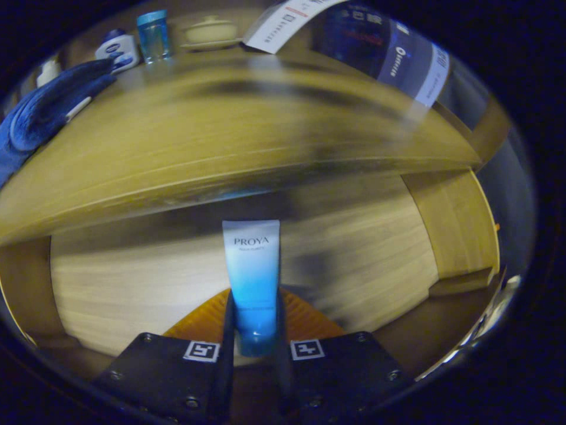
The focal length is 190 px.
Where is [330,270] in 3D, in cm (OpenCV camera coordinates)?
(4.4, 5.8, 16.4)

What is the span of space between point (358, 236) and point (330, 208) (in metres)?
0.042

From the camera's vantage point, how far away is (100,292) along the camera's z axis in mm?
113

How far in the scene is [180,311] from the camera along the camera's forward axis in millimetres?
128

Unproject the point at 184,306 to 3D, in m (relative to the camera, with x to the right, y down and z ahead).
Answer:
(-0.082, 0.093, 0.130)

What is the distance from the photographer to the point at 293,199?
0.182 meters

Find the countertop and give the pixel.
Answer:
(229, 118)

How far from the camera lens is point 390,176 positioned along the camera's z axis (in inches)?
8.61

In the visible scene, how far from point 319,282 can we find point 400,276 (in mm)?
97

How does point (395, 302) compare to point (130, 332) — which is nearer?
point (130, 332)

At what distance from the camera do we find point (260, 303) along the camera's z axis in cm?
12.4

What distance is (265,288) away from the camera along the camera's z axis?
0.125 metres

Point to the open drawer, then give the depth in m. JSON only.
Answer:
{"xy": [122, 283], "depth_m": 0.124}

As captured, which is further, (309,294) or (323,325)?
(309,294)

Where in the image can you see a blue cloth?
[34,124]

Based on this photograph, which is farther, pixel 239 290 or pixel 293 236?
pixel 293 236

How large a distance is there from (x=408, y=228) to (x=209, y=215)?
0.720 ft

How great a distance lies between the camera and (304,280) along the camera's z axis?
157 mm

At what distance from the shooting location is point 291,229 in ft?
0.562

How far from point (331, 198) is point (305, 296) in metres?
0.108
